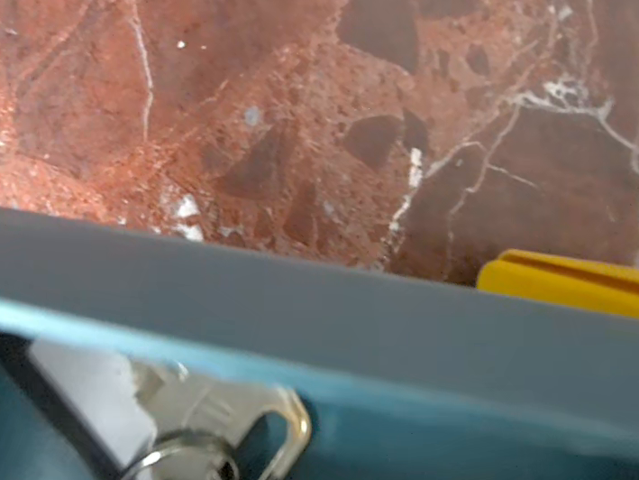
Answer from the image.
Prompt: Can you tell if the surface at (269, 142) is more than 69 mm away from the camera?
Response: yep

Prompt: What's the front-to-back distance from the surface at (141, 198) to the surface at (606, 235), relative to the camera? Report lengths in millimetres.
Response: 41 mm behind.

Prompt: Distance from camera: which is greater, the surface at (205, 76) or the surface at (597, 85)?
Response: The surface at (597, 85) is further.

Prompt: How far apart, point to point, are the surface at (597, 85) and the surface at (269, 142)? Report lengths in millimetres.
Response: Roughly 102 mm.

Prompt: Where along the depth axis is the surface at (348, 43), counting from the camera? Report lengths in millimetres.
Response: Estimated at 174 mm.

